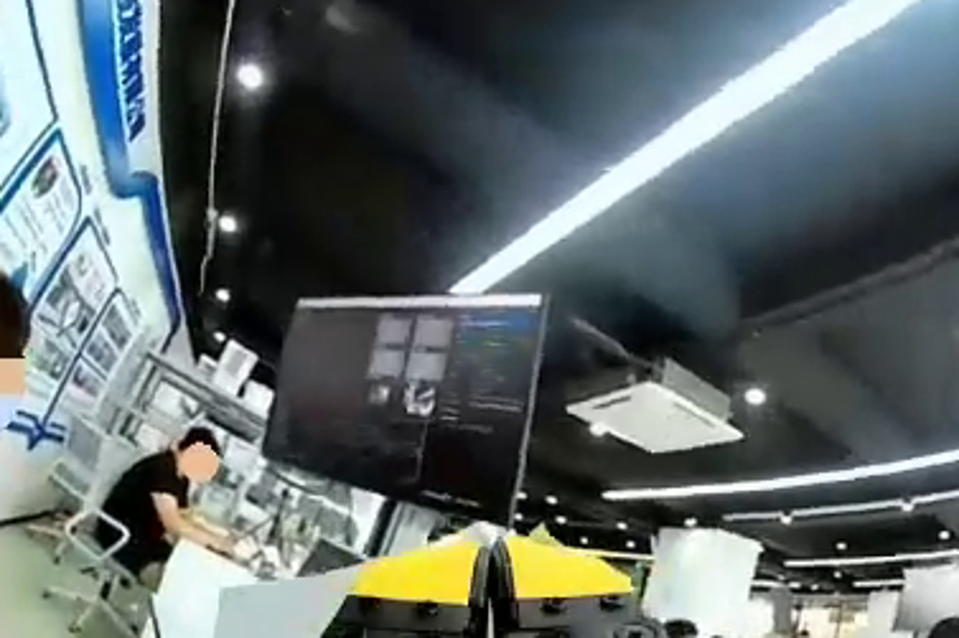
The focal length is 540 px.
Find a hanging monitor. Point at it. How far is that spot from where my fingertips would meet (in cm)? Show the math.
Where the fingertips would meet: pixel (535, 517), depth ~ 12.8 cm
Hanging monitor: pixel (413, 395), depth ~ 88.2 cm
Forward = object depth - fingertip depth = 88.2 - 12.8 = 75.4 cm
Right of the fingertips ~ -14.1 cm
Down from the fingertips ~ 10.6 cm
Straight-line distance = sqrt(forward**2 + right**2 + down**2) = sqrt(75.4**2 + (-14.1)**2 + 10.6**2) = 77.4 cm
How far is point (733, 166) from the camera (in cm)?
216.7
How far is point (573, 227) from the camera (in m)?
2.204
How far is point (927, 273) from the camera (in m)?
2.037
